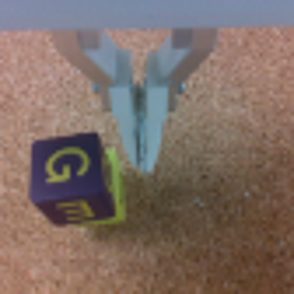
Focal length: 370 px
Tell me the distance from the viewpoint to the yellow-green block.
21.5 centimeters
